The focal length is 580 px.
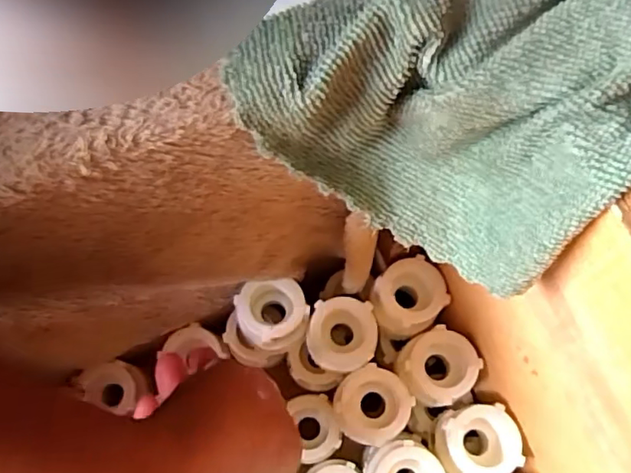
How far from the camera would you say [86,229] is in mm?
188

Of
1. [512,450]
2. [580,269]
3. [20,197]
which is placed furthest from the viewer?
[512,450]

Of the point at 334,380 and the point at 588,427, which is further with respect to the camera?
the point at 334,380

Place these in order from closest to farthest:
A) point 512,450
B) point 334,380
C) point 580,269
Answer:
point 580,269 < point 512,450 < point 334,380

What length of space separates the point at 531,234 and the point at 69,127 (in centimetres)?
13.7

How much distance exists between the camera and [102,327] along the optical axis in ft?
0.93

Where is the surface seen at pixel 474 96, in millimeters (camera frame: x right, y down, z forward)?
(45, -40, 166)

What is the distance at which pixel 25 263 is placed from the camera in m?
0.19

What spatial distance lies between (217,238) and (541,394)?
0.16 meters

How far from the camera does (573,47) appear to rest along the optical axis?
6.48 inches

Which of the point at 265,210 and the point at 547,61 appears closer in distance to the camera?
the point at 547,61

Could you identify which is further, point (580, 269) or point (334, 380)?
point (334, 380)

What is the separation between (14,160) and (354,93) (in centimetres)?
9.8

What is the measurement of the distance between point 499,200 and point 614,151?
3.9cm

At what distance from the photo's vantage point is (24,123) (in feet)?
0.53

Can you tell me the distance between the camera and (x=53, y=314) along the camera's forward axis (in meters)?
0.24

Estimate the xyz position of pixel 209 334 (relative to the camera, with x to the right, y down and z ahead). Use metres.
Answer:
(-0.067, 0.062, 0.368)

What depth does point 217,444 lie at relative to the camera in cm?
18.6

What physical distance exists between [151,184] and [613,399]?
16.8 cm

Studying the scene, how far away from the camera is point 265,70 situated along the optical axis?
6.51 inches

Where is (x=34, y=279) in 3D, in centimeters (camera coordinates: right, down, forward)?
(-9.9, 1.5, 20.4)

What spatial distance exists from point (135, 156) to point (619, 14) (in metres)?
0.14

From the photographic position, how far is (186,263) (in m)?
0.23
